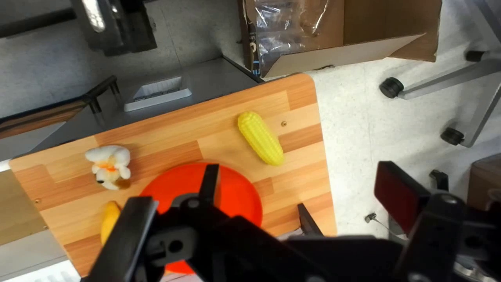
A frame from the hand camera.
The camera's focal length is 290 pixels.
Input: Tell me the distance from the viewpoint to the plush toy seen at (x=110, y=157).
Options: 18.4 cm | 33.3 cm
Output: 33.3 cm
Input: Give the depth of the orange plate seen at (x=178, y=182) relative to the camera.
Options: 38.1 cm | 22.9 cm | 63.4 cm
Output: 38.1 cm
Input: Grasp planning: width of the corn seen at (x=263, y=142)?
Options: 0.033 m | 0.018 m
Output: 0.033 m
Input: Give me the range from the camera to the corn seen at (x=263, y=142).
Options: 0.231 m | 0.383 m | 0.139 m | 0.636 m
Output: 0.383 m
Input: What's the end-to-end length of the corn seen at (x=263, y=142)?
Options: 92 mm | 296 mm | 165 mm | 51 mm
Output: 92 mm
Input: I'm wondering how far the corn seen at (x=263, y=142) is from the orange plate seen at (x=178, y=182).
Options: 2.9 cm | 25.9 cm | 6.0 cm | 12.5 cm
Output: 12.5 cm
